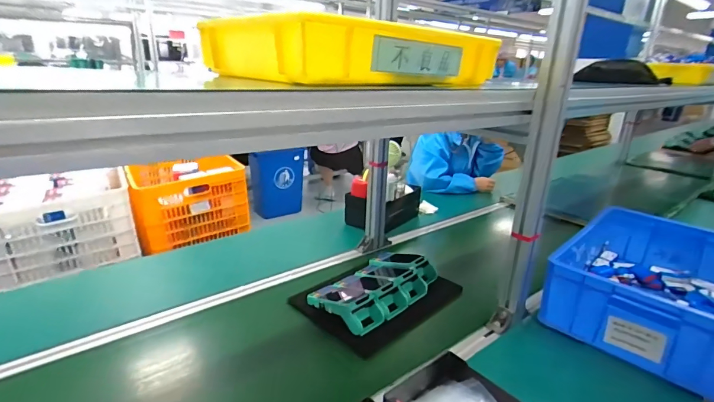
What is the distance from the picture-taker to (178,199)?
64.42 inches

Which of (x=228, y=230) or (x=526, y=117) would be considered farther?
(x=228, y=230)

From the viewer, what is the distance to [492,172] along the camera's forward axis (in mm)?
1794

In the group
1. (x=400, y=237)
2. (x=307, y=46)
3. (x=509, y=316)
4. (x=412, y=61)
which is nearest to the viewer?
(x=307, y=46)

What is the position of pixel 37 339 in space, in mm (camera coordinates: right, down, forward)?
(-889, 384, 1081)

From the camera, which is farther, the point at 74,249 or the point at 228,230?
the point at 228,230

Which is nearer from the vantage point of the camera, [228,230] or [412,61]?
[412,61]

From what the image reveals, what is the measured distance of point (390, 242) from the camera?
3.911 ft

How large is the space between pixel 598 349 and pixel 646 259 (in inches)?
16.36

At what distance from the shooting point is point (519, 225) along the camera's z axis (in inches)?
29.89

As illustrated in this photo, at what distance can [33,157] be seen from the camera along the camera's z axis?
293mm

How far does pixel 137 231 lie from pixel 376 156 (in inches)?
42.99

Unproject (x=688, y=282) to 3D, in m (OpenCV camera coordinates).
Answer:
(0.818, 0.200, 0.957)

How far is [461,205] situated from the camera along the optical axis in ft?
5.218

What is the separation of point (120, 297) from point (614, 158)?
8.333 ft

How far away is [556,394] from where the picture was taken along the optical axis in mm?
760

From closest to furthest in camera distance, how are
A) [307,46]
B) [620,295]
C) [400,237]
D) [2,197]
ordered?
[307,46] → [620,295] → [400,237] → [2,197]

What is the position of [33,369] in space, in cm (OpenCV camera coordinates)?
(-57.0, 29.7, 68.5)

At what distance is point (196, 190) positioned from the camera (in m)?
1.678

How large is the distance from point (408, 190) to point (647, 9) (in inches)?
70.38

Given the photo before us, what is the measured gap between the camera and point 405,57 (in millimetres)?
532

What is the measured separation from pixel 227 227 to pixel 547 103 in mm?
1491

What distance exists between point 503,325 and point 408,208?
2.145 ft
